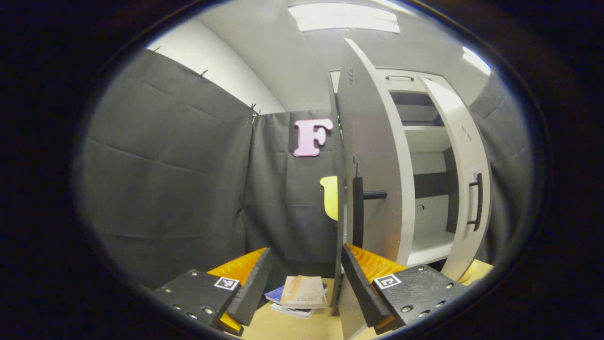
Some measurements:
The image puts pixel (181, 149) at a depth of 0.60 metres.
Pixel (217, 261) appears at a camera distance of 0.64 metres.
Measured from the camera, pixel (280, 117) is 1.18 metres away.
The z-distance from the camera to pixel (183, 165) is 0.61 metres.
Depth-wise, of pixel (217, 107) and pixel (183, 145), the nearer is pixel (183, 145).
The range from the camera to pixel (292, 244) is 0.85 metres.
